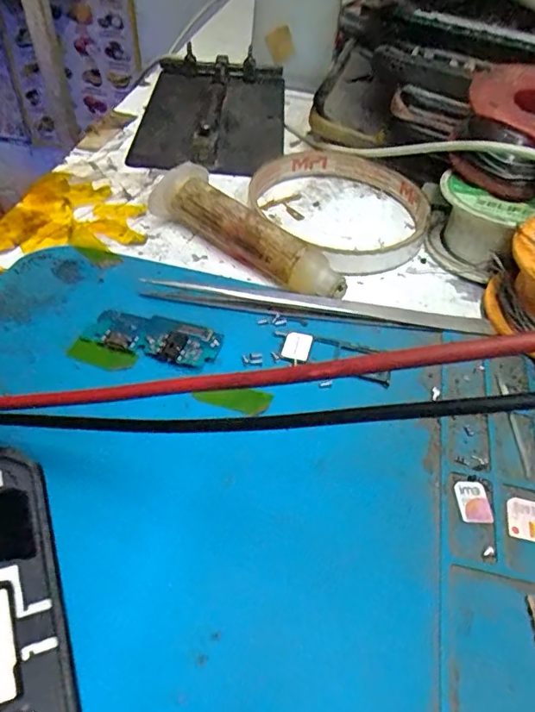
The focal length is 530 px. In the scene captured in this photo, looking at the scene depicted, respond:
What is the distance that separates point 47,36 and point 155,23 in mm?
337

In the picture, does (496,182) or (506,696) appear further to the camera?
(496,182)

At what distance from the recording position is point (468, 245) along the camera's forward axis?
21.9 centimetres

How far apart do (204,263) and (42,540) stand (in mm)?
136

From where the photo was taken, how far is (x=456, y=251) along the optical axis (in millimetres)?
227

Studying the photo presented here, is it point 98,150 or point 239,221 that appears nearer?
point 239,221

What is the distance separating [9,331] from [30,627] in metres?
0.107

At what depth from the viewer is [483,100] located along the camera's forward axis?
0.772 feet

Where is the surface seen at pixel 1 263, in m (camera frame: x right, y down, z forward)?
(-0.105, -0.037, 0.208)

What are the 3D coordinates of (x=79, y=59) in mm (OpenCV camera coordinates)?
(-469, -742, 1313)

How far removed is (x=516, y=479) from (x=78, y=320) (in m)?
0.153

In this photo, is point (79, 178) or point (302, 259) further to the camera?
point (79, 178)

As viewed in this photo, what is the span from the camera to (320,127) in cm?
27.7

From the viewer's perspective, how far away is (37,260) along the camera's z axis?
208mm

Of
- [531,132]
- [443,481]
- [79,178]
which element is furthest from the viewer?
[79,178]

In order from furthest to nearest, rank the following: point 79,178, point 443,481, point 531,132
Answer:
point 79,178 → point 531,132 → point 443,481

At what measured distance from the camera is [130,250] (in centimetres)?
21.9

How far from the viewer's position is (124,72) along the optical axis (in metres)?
1.327

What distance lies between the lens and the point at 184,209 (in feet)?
0.726

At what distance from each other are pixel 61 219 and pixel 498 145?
0.598 ft

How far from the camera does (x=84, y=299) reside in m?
0.195

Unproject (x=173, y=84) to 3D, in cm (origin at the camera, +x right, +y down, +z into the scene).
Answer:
(-5.9, -17.2, 33.1)

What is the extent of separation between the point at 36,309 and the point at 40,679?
4.89 inches
